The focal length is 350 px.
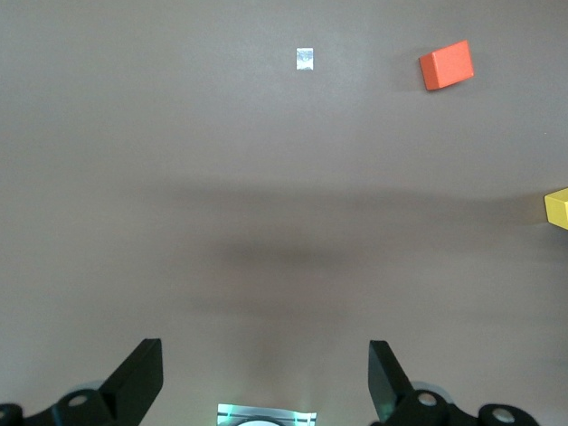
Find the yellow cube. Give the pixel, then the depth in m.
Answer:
[559,207], 0.541 m

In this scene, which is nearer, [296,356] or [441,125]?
[441,125]

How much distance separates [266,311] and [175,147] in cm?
32.0

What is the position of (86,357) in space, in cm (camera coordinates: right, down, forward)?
(-37.1, 27.2, 65.5)

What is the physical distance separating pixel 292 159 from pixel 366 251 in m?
0.20

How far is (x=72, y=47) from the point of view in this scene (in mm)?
519

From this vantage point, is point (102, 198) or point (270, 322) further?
point (270, 322)

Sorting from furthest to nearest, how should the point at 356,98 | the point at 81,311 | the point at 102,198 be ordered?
the point at 81,311 → the point at 102,198 → the point at 356,98

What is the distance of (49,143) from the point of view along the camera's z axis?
1.820 ft

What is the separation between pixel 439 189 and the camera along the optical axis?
56.7 centimetres

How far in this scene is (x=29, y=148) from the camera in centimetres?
55.7

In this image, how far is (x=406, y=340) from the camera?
2.091 feet

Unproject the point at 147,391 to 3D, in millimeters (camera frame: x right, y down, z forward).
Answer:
(-53, 70, 136)

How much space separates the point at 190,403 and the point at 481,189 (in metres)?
0.66

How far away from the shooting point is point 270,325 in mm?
633

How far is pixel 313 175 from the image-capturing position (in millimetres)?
563

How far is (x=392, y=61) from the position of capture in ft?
1.70

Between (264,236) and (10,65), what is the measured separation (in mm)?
461
